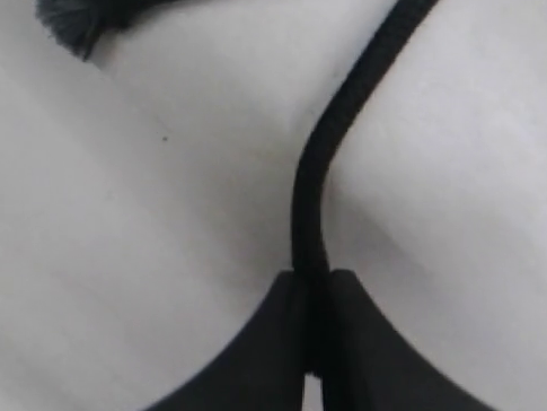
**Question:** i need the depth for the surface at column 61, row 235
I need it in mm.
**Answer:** 142 millimeters from the camera.

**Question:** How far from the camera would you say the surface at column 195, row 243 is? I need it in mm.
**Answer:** It's 140 millimeters away.

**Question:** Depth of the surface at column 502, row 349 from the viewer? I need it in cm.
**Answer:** Around 14 centimeters.

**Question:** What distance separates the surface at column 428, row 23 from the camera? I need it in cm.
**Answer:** Close to 12 centimeters.

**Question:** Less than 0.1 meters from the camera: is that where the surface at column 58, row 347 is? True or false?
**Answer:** False

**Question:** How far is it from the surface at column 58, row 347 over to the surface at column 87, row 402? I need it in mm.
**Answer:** Just about 17 millimeters.

